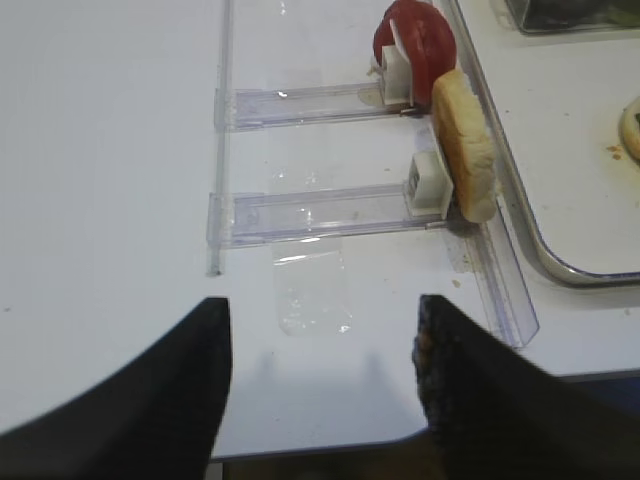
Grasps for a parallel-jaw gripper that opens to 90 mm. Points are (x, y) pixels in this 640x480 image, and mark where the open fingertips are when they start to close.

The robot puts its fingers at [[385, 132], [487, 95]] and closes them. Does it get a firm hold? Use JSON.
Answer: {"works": true}

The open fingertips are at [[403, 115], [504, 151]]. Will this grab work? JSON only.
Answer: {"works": true}

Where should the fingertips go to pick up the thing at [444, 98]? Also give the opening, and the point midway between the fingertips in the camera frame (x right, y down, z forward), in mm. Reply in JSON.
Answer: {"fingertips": [[406, 163], [499, 131]], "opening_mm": 60, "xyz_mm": [76, -40, 280]}

